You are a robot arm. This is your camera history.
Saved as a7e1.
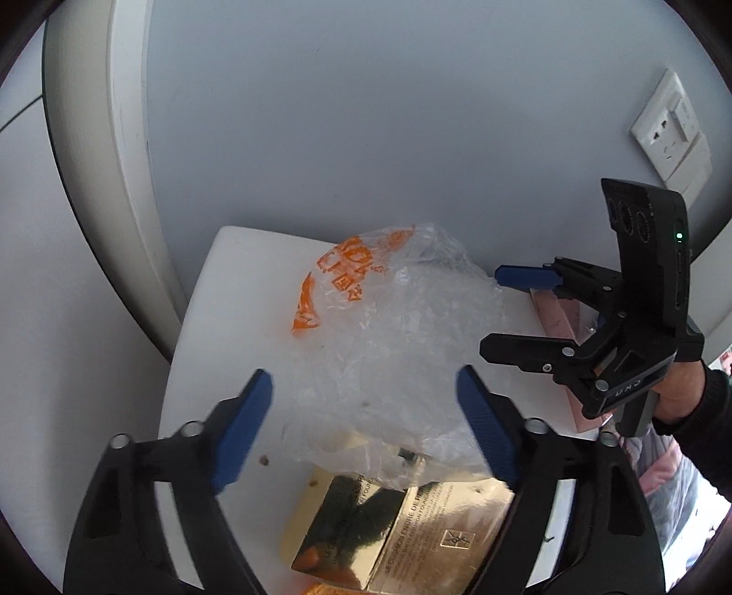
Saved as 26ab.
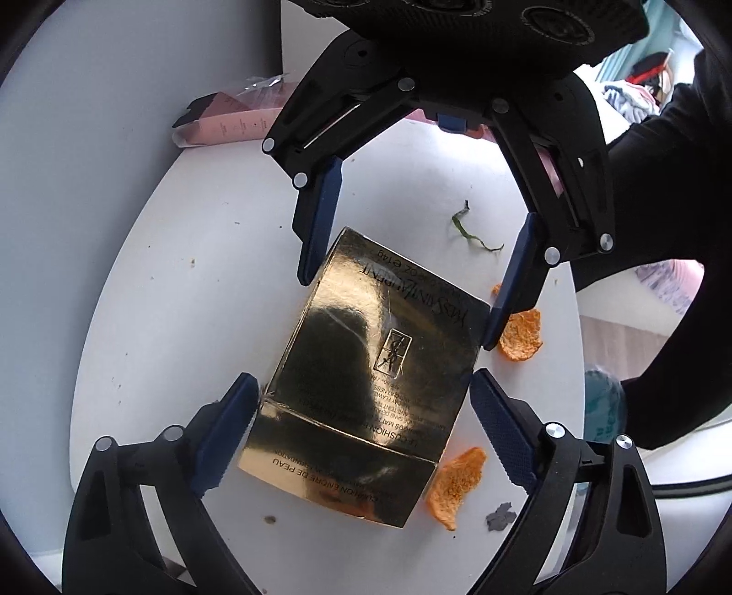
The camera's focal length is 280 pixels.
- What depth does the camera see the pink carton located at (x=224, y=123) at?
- about 18.3 cm
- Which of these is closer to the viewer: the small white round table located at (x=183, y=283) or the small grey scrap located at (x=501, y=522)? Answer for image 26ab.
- the small grey scrap
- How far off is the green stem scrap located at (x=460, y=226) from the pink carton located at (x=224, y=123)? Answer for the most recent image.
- about 21.1 cm
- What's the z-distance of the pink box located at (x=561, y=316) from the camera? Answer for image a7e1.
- about 22.3 cm
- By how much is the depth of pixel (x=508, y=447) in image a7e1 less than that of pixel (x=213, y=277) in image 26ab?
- 8.2 cm
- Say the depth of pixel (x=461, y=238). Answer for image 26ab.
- about 18.8 cm
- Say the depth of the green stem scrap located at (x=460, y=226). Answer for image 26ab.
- about 19.2 cm
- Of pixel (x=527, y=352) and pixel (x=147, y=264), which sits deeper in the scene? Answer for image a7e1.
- pixel (x=147, y=264)
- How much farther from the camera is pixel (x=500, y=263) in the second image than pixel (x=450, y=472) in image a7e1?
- 6.8 cm
